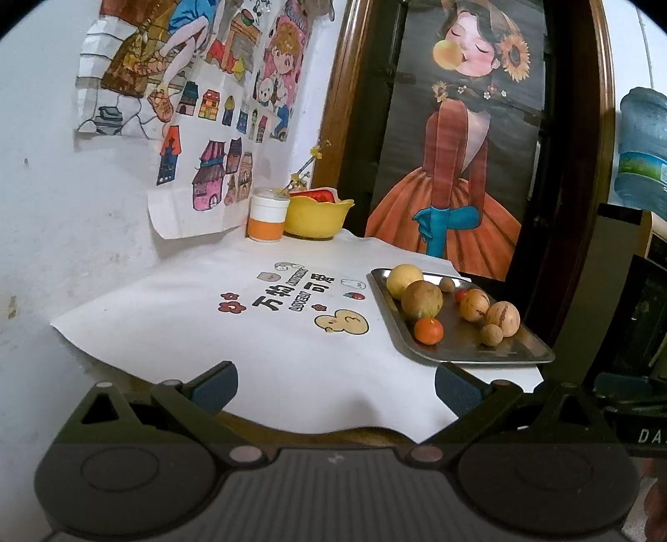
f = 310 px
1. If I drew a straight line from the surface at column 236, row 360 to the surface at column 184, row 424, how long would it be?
Best guess: 0.179 m.
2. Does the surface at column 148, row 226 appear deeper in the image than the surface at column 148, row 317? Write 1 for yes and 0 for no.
1
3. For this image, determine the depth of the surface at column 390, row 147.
It's 0.996 m away.
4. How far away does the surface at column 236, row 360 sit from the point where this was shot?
Depth: 0.240 m.
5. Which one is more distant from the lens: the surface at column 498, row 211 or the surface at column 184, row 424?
The more distant is the surface at column 498, row 211.
